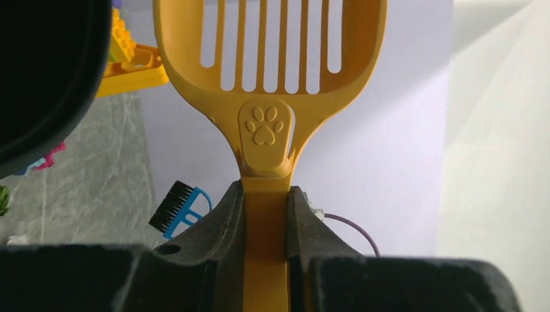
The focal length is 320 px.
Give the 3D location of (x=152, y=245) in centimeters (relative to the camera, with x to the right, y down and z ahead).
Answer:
(-32.8, 23.9, 86.9)

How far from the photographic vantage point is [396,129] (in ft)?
3.000

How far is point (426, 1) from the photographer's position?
2.766 feet

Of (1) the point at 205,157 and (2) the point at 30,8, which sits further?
(1) the point at 205,157

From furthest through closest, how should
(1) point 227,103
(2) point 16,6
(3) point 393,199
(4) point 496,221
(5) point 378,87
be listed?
(4) point 496,221 > (3) point 393,199 > (5) point 378,87 > (2) point 16,6 > (1) point 227,103

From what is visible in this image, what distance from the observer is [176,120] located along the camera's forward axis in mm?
904

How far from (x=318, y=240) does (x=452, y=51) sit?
1040 mm

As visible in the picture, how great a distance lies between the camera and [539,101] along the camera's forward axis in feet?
3.201

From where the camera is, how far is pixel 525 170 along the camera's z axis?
1025 mm

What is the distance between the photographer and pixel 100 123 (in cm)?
66.6

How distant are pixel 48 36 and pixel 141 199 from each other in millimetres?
707

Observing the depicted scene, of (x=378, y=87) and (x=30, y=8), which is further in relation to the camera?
(x=378, y=87)

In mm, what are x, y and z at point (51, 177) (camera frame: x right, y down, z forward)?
(-353, 34, 514)

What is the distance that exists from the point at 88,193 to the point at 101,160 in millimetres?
79

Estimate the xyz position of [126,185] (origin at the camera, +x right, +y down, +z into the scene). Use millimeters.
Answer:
(-345, 69, 753)

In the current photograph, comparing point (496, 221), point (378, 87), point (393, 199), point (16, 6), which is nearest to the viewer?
point (16, 6)

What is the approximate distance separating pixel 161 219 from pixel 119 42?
0.278 meters

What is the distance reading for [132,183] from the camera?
0.782 m

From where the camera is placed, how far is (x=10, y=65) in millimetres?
166

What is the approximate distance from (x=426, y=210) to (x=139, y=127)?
34.02 inches

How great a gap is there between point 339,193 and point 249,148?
2.819 ft

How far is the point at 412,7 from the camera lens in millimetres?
846

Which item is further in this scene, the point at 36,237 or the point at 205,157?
the point at 205,157
